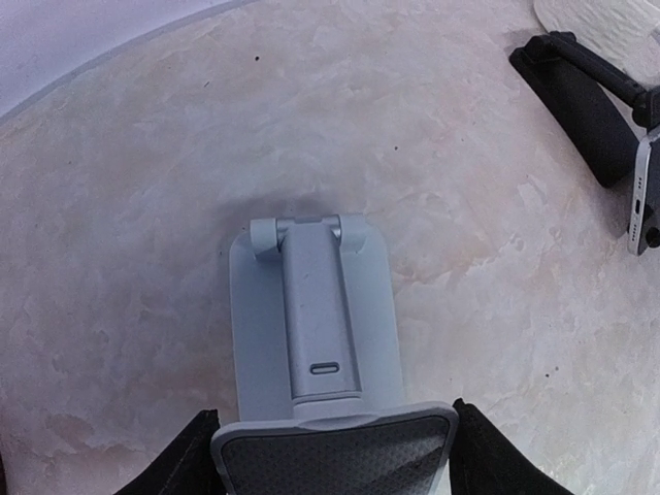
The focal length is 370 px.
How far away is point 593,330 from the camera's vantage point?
6.30 inches

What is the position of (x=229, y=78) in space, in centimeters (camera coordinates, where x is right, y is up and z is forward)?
(-5.7, 9.5, 18.4)

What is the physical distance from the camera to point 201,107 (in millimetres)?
177

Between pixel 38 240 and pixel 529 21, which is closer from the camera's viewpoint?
pixel 38 240

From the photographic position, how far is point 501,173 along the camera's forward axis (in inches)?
7.14

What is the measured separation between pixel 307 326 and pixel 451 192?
10.5cm

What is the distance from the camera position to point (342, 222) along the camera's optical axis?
141 mm

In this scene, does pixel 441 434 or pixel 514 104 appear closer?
pixel 441 434

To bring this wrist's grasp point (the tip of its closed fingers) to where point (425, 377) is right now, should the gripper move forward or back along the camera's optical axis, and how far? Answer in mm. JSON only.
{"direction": "forward", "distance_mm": 53}

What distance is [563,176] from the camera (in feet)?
0.61

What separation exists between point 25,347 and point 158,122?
137 mm

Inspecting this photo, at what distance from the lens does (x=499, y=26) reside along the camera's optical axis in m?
0.22

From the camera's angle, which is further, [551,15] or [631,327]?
[551,15]

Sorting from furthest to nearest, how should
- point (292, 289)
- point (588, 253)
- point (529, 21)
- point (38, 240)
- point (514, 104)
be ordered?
point (529, 21)
point (514, 104)
point (588, 253)
point (38, 240)
point (292, 289)

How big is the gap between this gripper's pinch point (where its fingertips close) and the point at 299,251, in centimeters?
6.2

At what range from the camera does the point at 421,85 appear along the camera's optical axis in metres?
0.19

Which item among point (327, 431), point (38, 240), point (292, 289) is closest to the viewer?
point (327, 431)

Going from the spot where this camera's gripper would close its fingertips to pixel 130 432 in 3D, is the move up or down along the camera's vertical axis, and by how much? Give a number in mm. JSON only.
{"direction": "down", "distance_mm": 30}

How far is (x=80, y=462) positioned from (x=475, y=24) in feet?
1.18

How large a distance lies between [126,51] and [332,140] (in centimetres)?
15.5

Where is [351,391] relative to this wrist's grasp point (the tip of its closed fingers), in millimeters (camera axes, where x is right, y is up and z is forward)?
(5, 9, 7)

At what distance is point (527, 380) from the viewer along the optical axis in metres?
0.15

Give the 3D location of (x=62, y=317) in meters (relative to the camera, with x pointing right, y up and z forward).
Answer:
(-0.128, -0.033, 0.139)

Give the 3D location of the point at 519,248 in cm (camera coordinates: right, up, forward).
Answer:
(9.6, 0.0, 16.9)

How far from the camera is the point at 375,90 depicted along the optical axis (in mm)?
189

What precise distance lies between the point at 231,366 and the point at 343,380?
0.196 ft

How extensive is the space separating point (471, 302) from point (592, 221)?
4.06 inches
